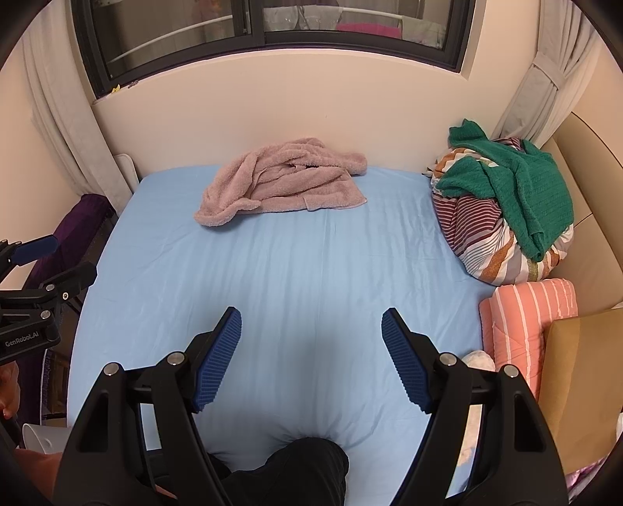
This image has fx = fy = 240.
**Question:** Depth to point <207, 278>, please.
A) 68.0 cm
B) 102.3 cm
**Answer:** A

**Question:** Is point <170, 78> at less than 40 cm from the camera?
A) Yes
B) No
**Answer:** B

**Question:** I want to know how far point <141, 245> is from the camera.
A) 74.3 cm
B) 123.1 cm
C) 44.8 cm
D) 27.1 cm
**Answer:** A

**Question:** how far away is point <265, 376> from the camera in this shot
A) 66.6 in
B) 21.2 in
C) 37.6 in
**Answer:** B

